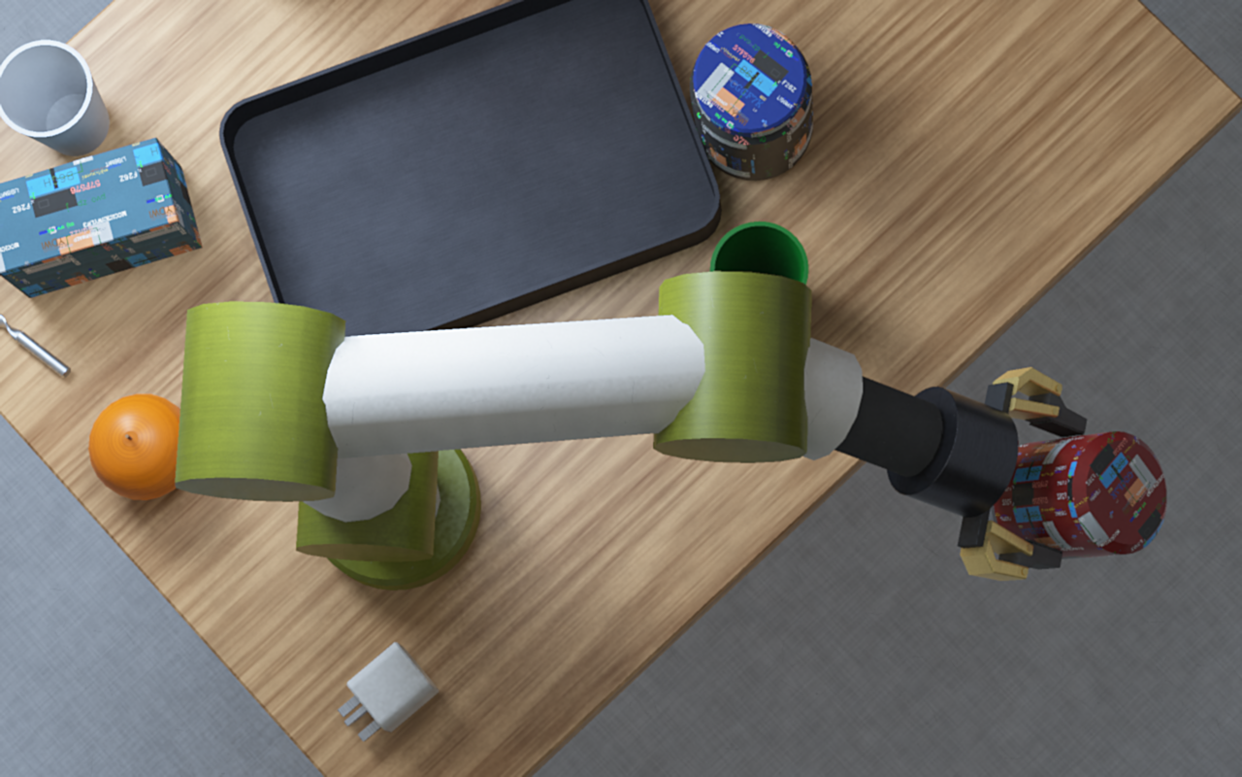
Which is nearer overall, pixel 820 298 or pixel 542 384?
pixel 542 384

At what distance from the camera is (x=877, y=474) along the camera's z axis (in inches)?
101.69

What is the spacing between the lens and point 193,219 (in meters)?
2.017

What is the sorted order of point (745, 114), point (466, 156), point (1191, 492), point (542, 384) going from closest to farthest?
point (542, 384), point (745, 114), point (466, 156), point (1191, 492)

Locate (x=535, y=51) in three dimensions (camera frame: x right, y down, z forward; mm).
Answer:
(-61, -240, 2027)

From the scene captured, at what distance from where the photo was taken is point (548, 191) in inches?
79.01

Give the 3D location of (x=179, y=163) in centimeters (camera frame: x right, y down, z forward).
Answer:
(-31.5, -16.1, 203.4)

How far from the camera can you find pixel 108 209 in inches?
76.71

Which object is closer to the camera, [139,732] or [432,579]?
[432,579]

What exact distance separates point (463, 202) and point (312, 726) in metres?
0.381

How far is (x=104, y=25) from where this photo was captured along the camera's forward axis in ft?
6.751

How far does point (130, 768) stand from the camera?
2584 mm

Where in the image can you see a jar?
(1086,495)

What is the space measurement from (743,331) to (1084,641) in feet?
3.295

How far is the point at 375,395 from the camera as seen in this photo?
1575 millimetres

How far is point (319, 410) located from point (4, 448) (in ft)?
3.807

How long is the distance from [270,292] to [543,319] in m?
0.196

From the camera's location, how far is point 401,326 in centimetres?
199.7
